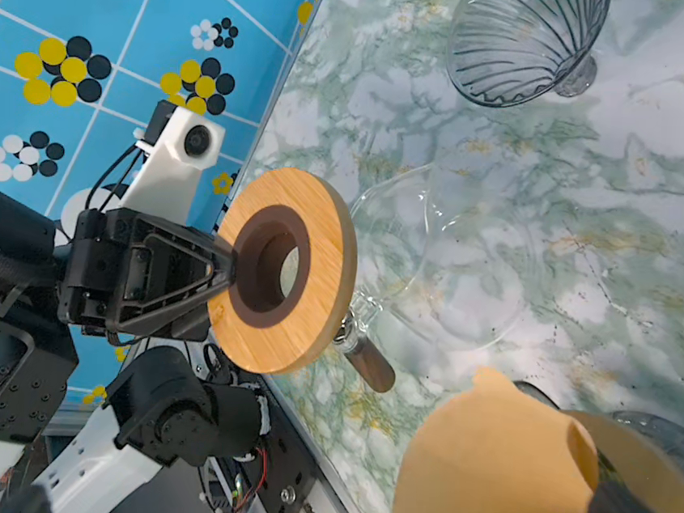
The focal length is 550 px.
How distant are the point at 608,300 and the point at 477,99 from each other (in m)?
0.145

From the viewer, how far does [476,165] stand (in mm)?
446

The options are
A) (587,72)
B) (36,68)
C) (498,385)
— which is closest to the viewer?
(498,385)

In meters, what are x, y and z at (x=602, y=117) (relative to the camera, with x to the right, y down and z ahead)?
(0.180, -0.092, 0.378)

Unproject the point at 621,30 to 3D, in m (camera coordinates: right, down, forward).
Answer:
(0.196, -0.151, 0.379)

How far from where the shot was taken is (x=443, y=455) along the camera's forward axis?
231 mm

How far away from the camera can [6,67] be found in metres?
0.575

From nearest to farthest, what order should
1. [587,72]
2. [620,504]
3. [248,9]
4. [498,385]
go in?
[620,504] → [498,385] → [587,72] → [248,9]

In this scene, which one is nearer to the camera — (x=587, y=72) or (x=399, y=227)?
(x=587, y=72)

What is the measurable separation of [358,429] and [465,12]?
32.7cm

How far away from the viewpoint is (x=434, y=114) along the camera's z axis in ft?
1.600

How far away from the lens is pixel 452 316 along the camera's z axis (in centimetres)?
43.5

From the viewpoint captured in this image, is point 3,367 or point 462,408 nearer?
point 462,408

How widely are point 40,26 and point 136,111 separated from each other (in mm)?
143

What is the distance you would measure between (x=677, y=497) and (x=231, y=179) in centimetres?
67.4

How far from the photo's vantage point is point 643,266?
34.5 centimetres

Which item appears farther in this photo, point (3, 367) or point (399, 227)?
point (399, 227)

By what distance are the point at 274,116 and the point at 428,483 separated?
0.529 m

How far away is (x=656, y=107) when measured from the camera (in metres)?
0.354

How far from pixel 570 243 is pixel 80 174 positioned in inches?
22.88

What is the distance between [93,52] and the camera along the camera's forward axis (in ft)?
2.023

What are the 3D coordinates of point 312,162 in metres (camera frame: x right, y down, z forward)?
(-0.033, -0.102, 0.604)

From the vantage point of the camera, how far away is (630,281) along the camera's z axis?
349mm
